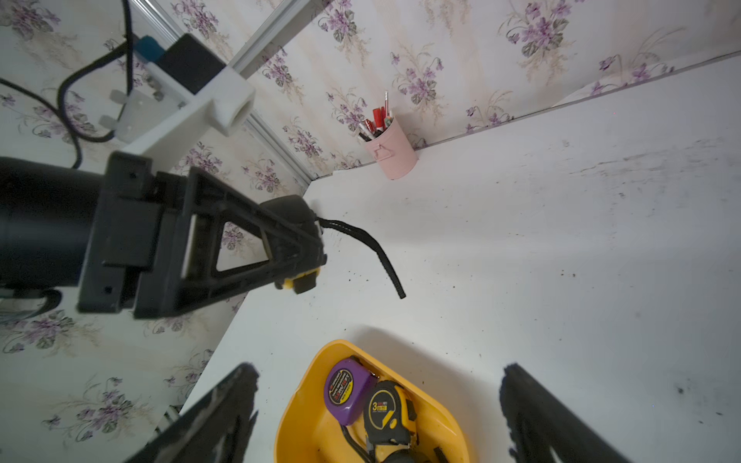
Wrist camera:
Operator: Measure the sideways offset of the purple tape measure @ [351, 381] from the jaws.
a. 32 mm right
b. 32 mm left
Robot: b.
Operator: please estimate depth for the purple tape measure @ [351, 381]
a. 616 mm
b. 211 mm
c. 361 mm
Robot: c.
